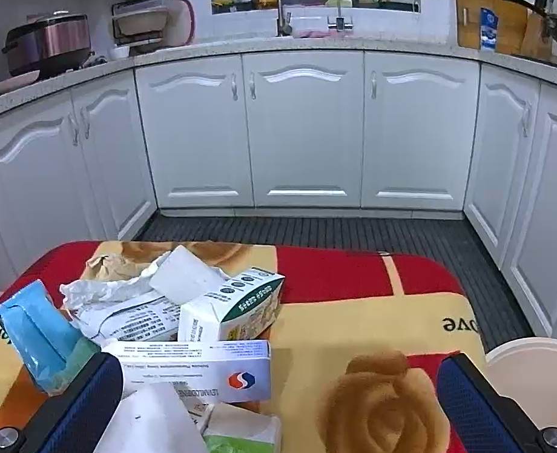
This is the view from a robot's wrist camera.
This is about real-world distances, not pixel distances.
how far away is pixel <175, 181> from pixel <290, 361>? 142.6 cm.
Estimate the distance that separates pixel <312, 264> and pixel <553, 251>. 79.3 cm.
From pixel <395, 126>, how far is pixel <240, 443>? 137.4 cm.
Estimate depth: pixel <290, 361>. 31.1 cm.
